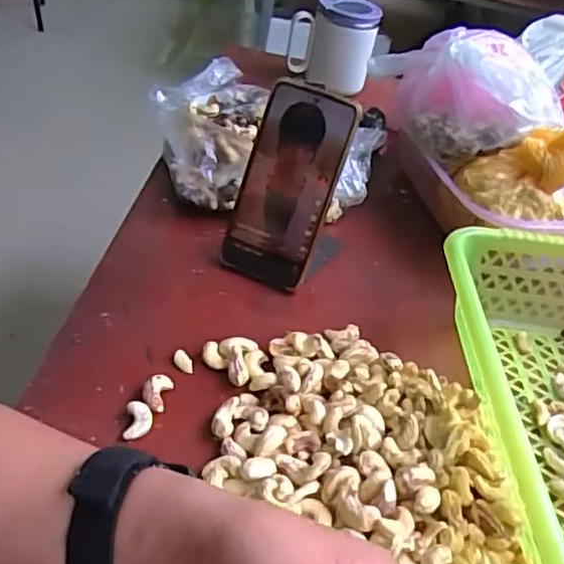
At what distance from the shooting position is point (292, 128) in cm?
51.1

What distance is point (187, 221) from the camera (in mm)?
599

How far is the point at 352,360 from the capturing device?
46.1 centimetres

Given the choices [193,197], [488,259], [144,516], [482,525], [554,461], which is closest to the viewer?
[144,516]

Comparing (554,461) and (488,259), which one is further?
(488,259)

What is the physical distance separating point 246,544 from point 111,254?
34.6cm

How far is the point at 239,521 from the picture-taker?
248 millimetres

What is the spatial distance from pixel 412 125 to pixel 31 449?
1.656 ft

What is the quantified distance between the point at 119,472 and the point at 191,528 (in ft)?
0.144

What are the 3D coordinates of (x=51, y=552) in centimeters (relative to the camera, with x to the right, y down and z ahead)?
(-10.1, 11.8, 28.1)

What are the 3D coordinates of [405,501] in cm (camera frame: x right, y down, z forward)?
(7.2, 12.7, 36.4)

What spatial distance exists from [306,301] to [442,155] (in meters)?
0.223

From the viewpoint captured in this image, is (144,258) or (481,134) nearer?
(144,258)

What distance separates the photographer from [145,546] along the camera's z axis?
0.872ft

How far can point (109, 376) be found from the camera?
1.452 feet

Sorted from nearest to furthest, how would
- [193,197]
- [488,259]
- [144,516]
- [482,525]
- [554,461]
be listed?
[144,516]
[482,525]
[554,461]
[488,259]
[193,197]

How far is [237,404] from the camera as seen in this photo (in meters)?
0.430

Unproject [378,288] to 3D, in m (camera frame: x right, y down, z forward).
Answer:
(0.090, 0.005, 0.571)

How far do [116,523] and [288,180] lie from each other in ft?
1.042

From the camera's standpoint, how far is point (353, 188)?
0.572 metres

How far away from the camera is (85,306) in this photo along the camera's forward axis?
19.21 inches

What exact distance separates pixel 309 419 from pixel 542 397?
0.202 m

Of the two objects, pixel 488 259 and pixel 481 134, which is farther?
pixel 481 134
